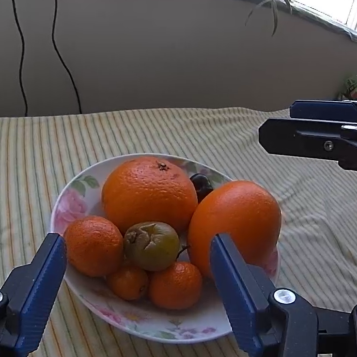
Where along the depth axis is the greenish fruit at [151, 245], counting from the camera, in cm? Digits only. 17.1
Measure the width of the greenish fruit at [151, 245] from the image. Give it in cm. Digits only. 3.6
